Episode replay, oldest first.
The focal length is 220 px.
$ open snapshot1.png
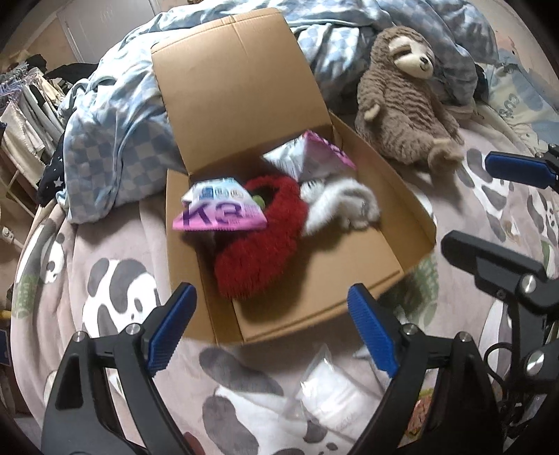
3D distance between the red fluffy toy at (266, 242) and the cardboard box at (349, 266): 119mm
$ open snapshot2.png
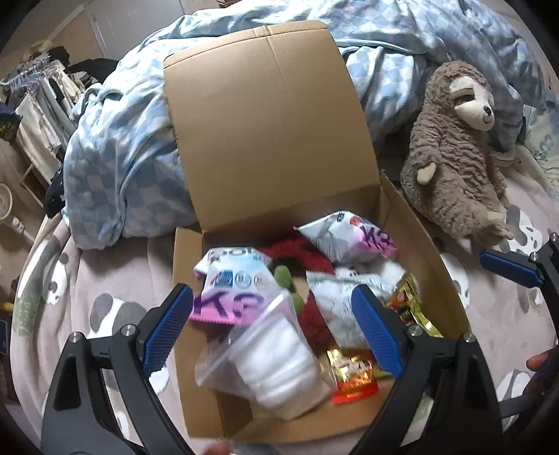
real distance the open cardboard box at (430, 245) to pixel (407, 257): 62mm
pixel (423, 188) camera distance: 241mm
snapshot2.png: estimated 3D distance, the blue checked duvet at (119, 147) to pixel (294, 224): 239mm
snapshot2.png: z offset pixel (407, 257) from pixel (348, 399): 45mm
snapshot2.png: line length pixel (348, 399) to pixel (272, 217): 226mm
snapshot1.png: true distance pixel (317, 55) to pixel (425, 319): 452mm
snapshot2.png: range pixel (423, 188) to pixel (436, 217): 43mm
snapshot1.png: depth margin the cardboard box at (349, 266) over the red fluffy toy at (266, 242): 41mm
